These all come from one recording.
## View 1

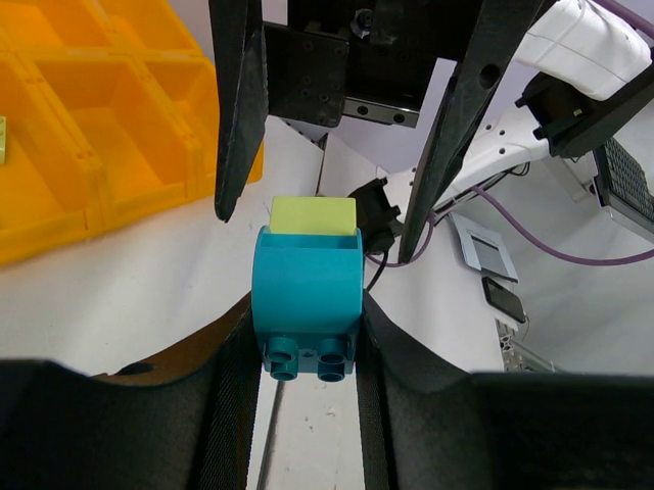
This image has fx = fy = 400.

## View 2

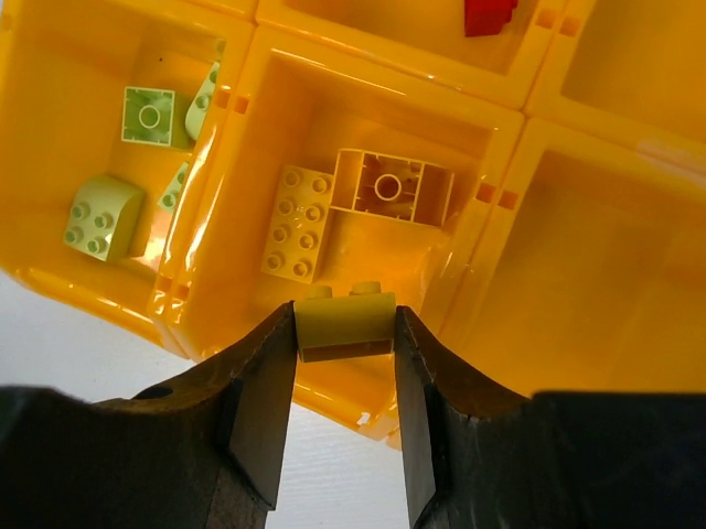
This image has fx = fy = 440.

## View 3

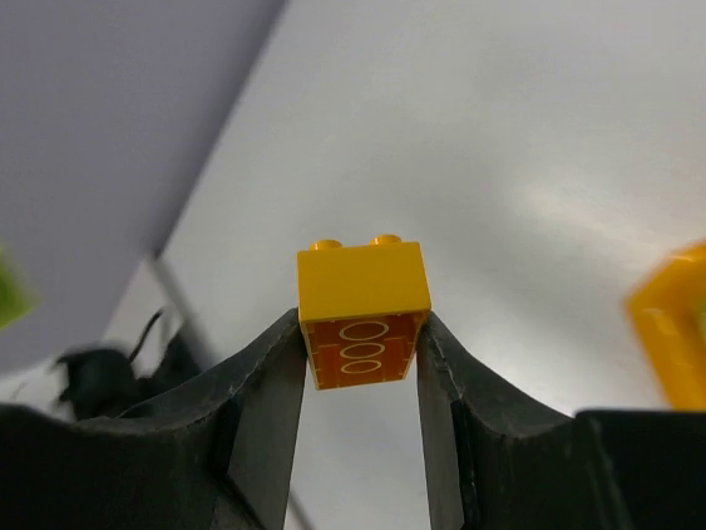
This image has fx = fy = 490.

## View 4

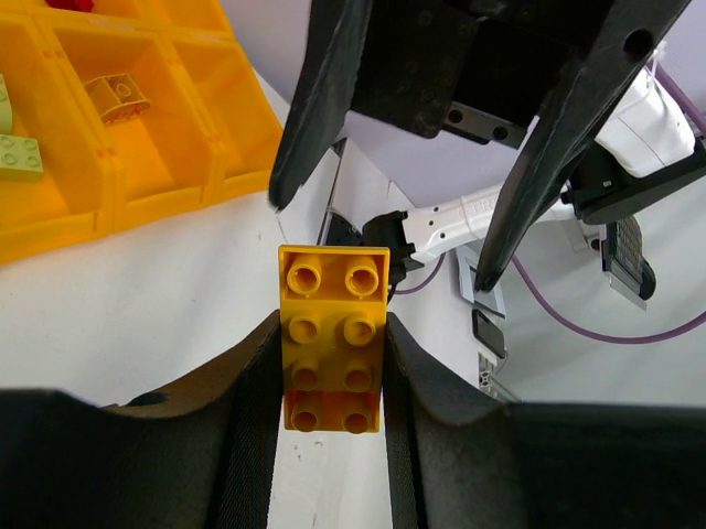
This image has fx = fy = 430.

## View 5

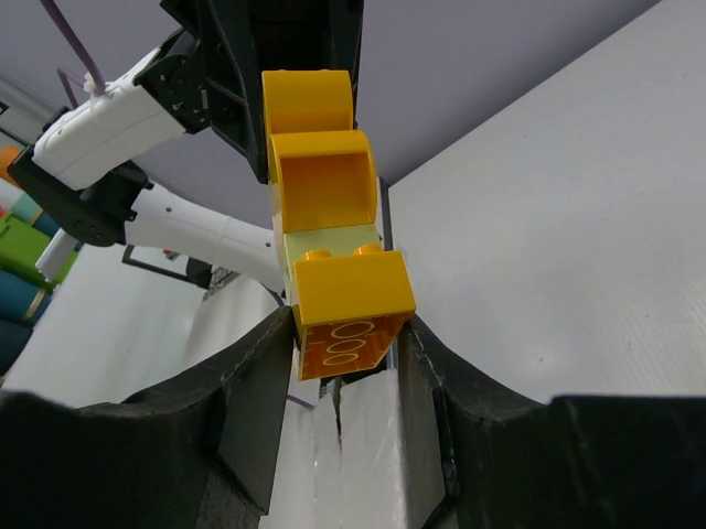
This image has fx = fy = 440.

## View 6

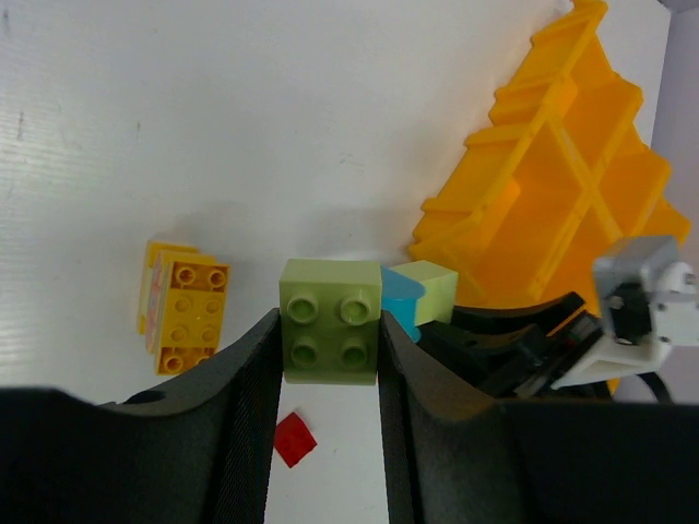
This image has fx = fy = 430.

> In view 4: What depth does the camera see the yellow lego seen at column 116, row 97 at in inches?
16.6
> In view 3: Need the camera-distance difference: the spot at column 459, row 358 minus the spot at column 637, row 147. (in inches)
-8.3
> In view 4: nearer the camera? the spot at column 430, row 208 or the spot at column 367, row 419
spot at column 367, row 419
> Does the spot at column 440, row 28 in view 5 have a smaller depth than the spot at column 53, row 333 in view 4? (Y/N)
N
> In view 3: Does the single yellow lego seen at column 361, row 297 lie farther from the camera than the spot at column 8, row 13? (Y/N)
N
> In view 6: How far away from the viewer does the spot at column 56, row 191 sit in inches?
10.6
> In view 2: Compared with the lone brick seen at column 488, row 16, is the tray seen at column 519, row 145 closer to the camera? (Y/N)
Y
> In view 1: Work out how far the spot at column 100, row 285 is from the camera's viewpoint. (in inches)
15.7
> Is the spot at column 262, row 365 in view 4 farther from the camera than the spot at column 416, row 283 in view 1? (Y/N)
N
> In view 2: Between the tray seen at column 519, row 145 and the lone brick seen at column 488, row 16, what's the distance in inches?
3.3
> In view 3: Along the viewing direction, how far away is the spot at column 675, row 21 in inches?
12.3
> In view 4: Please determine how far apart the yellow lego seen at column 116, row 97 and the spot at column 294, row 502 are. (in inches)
18.3
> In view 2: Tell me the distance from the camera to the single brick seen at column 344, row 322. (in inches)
5.7
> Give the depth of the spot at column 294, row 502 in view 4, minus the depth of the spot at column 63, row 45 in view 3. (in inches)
-5.5
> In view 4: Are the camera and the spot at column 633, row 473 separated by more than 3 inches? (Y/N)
N
